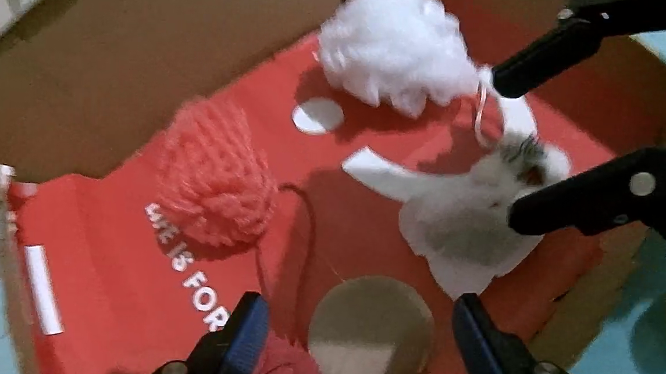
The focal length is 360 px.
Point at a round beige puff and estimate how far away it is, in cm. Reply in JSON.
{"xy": [372, 326], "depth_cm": 14.8}
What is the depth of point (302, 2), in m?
0.234
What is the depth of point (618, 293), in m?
0.115
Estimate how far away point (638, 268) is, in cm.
16.0
